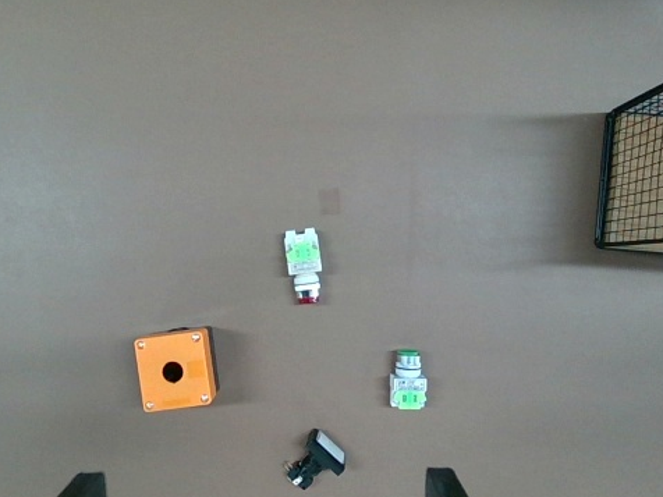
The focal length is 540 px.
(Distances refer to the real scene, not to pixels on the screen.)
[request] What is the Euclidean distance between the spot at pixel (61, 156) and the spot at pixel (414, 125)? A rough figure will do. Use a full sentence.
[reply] Measured in 3D, the distance from the spot at pixel (61, 156) to the spot at pixel (414, 125) is 16 inches.
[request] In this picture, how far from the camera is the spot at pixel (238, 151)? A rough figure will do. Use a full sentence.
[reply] Measured from the camera, the spot at pixel (238, 151) is 24 inches away.
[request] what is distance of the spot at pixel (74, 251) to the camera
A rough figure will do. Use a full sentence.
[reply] The spot at pixel (74, 251) sits 24 inches from the camera.
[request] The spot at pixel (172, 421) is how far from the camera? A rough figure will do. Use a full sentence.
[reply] The spot at pixel (172, 421) has a depth from the camera of 24 inches.
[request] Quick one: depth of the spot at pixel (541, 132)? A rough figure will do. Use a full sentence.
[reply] In camera coordinates, the spot at pixel (541, 132) has a depth of 25 inches.
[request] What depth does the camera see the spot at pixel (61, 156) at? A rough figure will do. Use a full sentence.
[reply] From the viewpoint of this photo, the spot at pixel (61, 156) is 24 inches away.
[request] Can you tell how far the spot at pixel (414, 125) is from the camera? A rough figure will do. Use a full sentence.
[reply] The spot at pixel (414, 125) appears at a camera distance of 25 inches.
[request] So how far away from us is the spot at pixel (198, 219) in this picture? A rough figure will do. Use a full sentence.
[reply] The distance between the lens and the spot at pixel (198, 219) is 24 inches.
